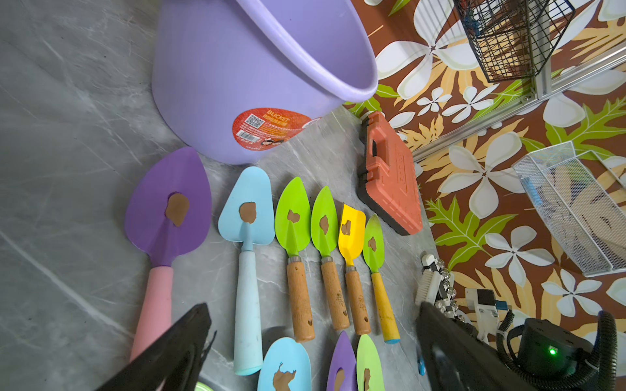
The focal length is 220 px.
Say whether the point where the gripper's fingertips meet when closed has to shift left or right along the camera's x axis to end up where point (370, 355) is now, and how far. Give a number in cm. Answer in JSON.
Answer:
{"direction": "right", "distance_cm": 8.9}

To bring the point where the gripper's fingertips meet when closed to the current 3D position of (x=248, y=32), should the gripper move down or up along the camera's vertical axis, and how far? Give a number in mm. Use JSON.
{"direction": "up", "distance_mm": 142}

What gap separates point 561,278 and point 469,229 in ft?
0.707

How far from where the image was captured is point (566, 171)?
555 millimetres

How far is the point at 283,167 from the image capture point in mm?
345

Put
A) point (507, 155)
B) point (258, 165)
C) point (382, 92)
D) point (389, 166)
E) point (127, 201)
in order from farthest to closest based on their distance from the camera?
point (507, 155) > point (382, 92) > point (389, 166) > point (258, 165) > point (127, 201)

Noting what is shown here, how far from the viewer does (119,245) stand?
0.601 ft

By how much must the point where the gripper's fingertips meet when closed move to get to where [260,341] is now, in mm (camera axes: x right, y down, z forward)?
(-48, 80, 111)

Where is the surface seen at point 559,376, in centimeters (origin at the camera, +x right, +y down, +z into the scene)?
(30.6, 21.1, 26.9)

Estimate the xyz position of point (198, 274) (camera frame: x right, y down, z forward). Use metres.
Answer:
(-0.112, 0.075, 0.216)

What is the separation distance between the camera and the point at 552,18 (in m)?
0.449

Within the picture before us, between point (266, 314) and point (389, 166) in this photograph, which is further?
point (389, 166)

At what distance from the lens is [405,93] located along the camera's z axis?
0.610 meters

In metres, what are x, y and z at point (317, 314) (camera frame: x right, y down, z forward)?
(0.007, 0.153, 0.294)

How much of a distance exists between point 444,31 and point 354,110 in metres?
0.255

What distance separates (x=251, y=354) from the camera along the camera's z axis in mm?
194

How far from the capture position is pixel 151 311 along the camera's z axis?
6.61 inches

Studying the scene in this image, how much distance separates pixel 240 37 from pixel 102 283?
198 millimetres

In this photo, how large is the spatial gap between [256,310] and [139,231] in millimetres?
125

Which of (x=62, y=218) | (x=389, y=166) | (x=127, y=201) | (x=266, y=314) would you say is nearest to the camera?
(x=62, y=218)

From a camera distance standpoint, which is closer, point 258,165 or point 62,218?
point 62,218

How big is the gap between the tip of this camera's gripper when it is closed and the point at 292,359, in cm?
18.9

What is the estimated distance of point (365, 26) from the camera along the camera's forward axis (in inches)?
17.50

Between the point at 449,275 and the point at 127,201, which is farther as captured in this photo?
the point at 449,275

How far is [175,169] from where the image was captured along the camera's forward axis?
8.60 inches

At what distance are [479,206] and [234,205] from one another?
76.4 centimetres

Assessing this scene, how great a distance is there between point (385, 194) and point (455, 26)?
0.369m
